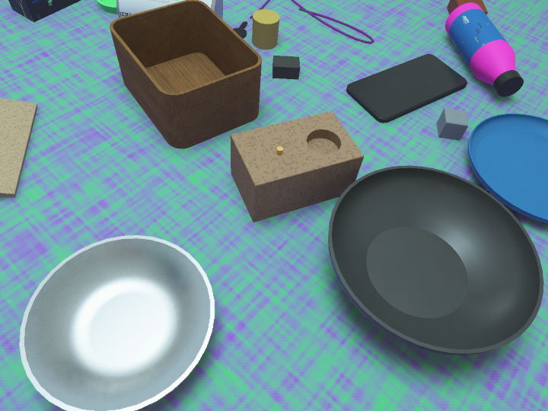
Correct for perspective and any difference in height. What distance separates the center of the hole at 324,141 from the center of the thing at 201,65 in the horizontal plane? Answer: 18.5 cm.
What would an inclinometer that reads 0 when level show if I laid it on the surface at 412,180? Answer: 61°.
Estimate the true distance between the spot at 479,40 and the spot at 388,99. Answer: 15.0 cm.
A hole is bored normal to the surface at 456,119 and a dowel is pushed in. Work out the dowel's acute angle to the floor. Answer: 89°.
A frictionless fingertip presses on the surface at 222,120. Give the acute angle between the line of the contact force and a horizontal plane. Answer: 0°.
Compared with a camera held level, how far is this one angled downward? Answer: 54°.
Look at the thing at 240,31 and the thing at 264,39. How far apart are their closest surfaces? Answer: 1.1 cm.
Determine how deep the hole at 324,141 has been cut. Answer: 1.2 cm.
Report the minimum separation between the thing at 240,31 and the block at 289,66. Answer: 7.2 cm.
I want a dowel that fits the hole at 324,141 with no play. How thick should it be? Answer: 3.2 cm.
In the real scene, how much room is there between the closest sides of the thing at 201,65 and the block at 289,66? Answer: 4.8 cm.
